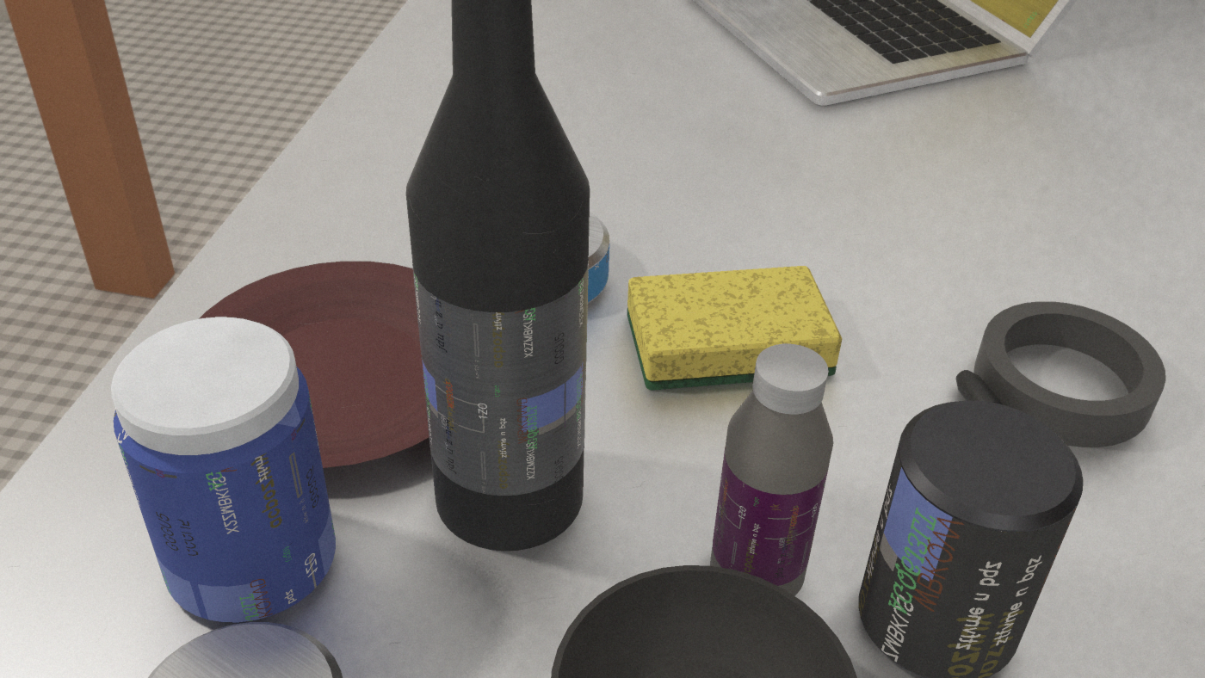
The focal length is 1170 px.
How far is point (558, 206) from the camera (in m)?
0.46
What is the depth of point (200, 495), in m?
0.48
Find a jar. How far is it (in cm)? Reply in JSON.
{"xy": [225, 466], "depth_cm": 47.2}
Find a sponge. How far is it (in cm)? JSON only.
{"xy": [725, 323], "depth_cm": 67.2}
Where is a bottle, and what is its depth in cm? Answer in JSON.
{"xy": [775, 470], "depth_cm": 49.6}
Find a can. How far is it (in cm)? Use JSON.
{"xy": [967, 538], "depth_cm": 46.2}
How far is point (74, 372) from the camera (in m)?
1.91
